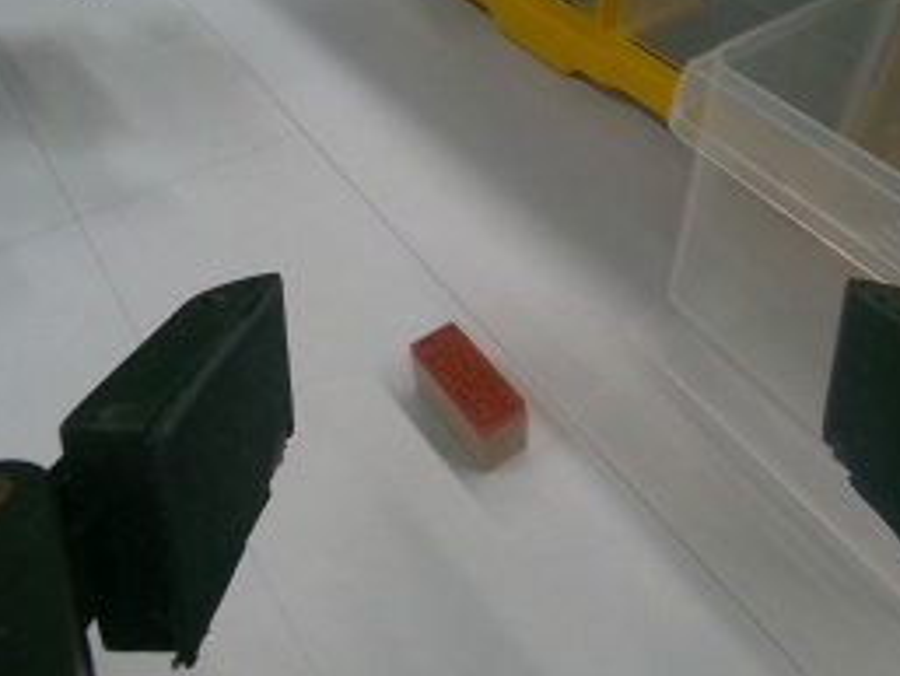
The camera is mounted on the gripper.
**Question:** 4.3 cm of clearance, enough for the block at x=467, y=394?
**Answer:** Yes

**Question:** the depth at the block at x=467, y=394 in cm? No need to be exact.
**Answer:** It's 20 cm away.

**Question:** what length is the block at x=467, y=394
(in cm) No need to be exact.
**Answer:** Roughly 4 cm at its longest.

